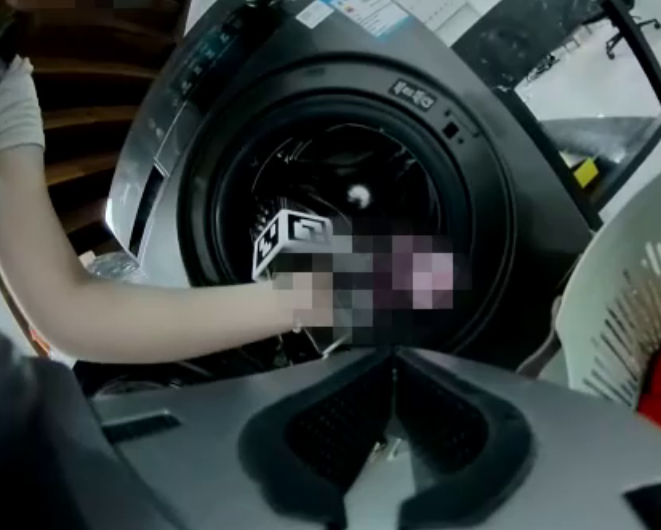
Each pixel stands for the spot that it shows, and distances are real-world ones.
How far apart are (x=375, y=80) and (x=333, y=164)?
1.590 feet

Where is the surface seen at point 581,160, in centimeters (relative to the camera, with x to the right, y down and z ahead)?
(63.9, -25.9, 36.8)

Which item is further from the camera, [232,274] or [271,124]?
[232,274]

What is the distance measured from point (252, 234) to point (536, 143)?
1.912 ft

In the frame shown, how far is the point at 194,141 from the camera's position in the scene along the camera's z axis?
299 mm

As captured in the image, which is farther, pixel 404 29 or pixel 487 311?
pixel 487 311

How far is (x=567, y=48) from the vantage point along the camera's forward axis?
4.770ft

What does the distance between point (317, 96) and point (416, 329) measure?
362 mm

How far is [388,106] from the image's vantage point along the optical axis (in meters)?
0.251

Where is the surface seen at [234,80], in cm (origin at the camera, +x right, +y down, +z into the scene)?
(-13.7, -22.5, 26.0)

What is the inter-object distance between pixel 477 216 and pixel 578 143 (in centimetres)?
70.8

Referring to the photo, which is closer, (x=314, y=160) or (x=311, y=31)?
(x=311, y=31)

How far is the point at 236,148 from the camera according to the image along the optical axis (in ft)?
1.001

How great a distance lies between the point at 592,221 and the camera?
35.8 cm

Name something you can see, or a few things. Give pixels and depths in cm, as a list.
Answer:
- dark grey front-loading washing machine (365, 82): 24.2 cm

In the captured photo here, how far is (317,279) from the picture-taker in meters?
0.284

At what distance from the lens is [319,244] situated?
0.289 m

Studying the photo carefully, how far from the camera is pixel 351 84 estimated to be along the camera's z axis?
24.6 centimetres
